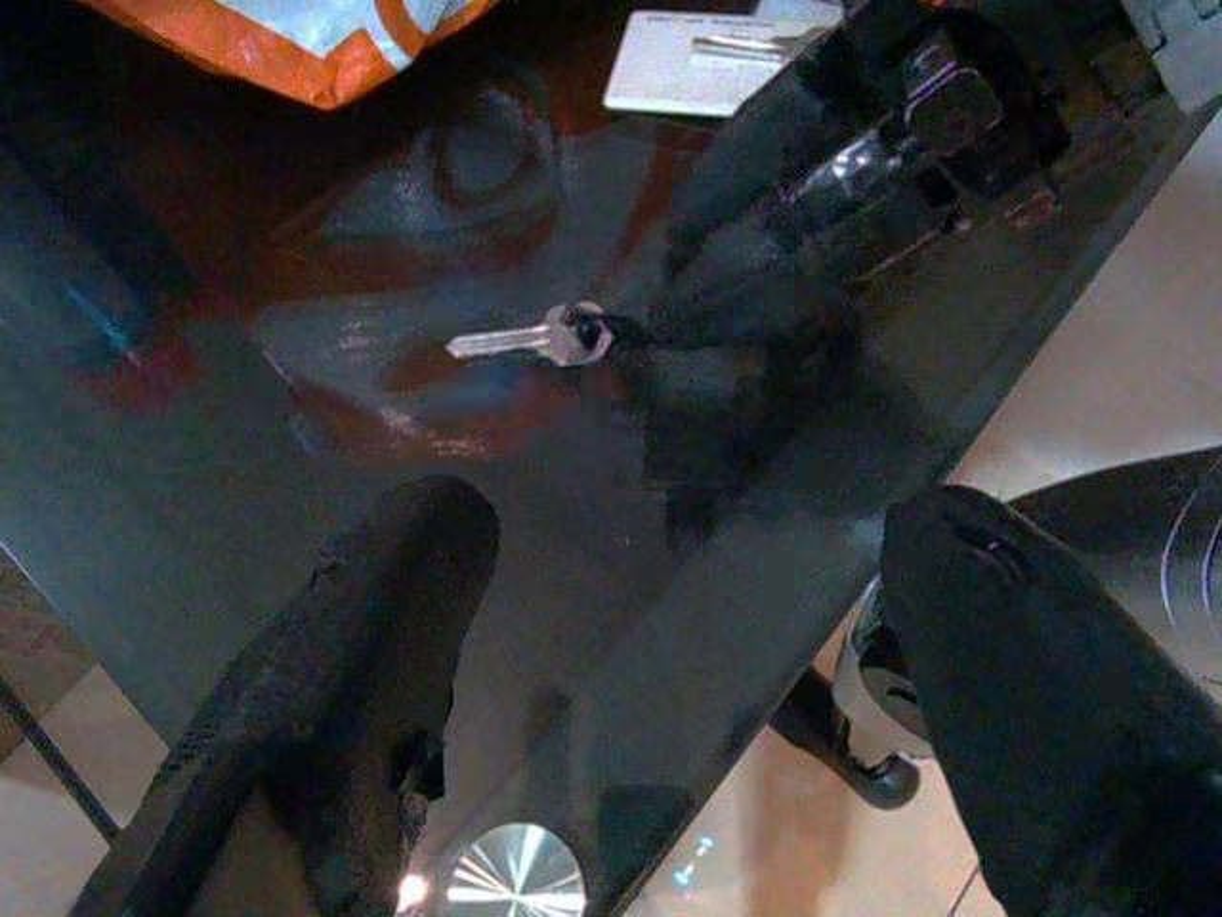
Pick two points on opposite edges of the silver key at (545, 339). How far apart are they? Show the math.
Physical span ≈ 4.5 cm
Edge pixels: (452, 353), (606, 330)
Span in the image = √((606 − 452)² + (353 − 330)²) = 156 px
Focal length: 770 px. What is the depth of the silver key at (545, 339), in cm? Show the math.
Depth = focal length × physical span ÷ span in the image = 770 × 4.5 ÷ 156 = 22.2 cm
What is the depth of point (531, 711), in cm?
19.0
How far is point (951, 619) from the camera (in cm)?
8.3
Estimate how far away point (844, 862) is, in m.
0.760
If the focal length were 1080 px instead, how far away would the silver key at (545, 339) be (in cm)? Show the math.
Depth = focal length × physical span ÷ span in the image = 1080 × 4.5 ÷ 156 = 31.2 cm
